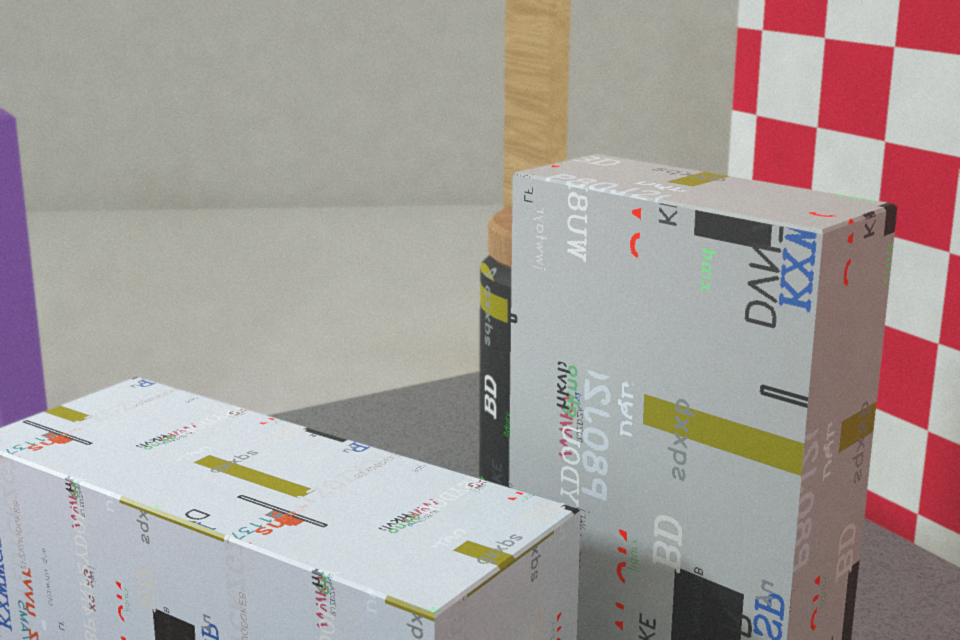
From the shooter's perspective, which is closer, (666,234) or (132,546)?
(666,234)

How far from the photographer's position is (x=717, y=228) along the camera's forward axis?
0.31 metres

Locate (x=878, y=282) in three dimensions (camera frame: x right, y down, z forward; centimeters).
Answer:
(9.8, -0.9, 31.8)

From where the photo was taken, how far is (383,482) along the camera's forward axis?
1.145 feet

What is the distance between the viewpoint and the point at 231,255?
3.36 metres

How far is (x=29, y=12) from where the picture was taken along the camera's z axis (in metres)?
3.64

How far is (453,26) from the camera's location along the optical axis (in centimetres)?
374.8

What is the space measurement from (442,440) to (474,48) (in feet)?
10.77

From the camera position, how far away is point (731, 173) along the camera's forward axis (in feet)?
2.48

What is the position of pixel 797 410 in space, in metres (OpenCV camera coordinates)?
(0.075, 0.021, 0.306)

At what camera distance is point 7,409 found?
176.0 cm

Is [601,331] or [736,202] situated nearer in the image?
[736,202]

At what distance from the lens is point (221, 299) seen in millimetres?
2999

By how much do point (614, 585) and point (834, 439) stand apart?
0.08 m

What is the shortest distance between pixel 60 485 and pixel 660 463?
6.42 inches

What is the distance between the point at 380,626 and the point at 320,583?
1.9 centimetres

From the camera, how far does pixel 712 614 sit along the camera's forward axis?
33.8 centimetres

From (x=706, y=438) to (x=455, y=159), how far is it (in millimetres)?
3583

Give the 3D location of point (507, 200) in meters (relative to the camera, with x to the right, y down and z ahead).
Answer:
(0.054, -0.237, 2.560)

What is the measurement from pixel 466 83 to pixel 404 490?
3.54m
